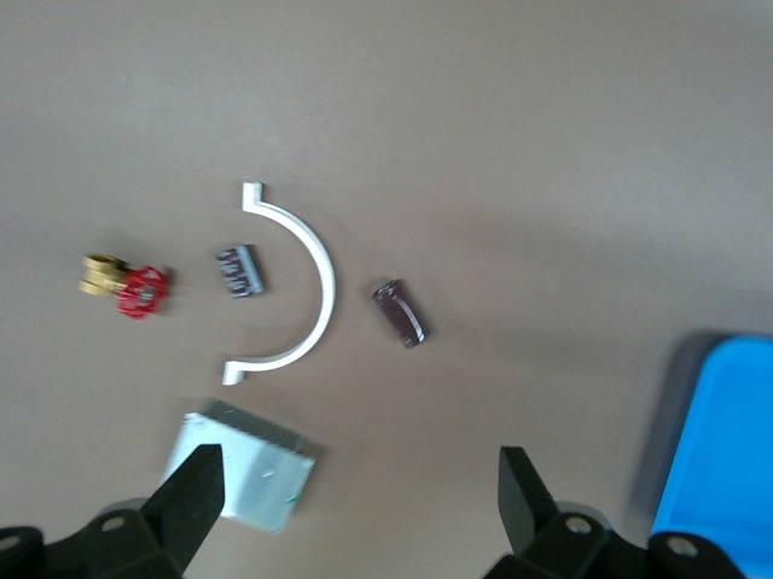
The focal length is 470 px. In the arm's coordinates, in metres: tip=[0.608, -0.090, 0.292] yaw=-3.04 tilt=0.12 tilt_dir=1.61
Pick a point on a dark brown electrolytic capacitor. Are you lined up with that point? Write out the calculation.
Dark brown electrolytic capacitor: at (390, 298)
Spot straight below the gripper: (381, 296)
Gap right in the image ≈ 0.009 m
Gap up in the image ≈ -0.002 m
Image right, in the arm's axes = (cos(yaw), sin(yaw)) = (cos(-3.04), sin(-3.04)) = (-0.995, -0.101)
Image up, in the arm's axes = (-sin(yaw), cos(yaw)) = (0.101, -0.995)
Move = gap right * image right + gap up * image up = 0.009 * (-0.995, -0.101) + (-0.002) * (0.101, -0.995) = (-0.009, 0.001) m
Target = tip + move = (0.608, -0.090) + (-0.009, 0.001) = (0.599, -0.089) m
Distance to move = sqrt((-0.009)^2 + 0.001^2) = 0.009 m
Lined up (within 0.02 m)? 0.009 < 0.02, so yes
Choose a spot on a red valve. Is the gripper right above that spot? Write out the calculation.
Red valve: at (143, 294)
Spot straight below the gripper: (381, 296)
Gap right in the image ≈ -0.218 m
Gap up in the image ≈ 0.011 m
Image right, in the arm's axes = (cos(yaw), sin(yaw)) = (cos(-3.04), sin(-3.04)) = (-0.995, -0.101)
Image up, in the arm's axes = (-sin(yaw), cos(yaw)) = (0.101, -0.995)
Move = gap right * image right + gap up * image up = -0.218 * (-0.995, -0.101) + 0.011 * (0.101, -0.995) = (0.218, 0.011) m
Target = tip + move = (0.608, -0.090) + (0.218, 0.011) = (0.826, -0.079) m
Distance to move = sqrt(0.218^2 + 0.011^2) = 0.218 m
Lined up (within 0.02 m)? 0.218 >= 0.02, so no
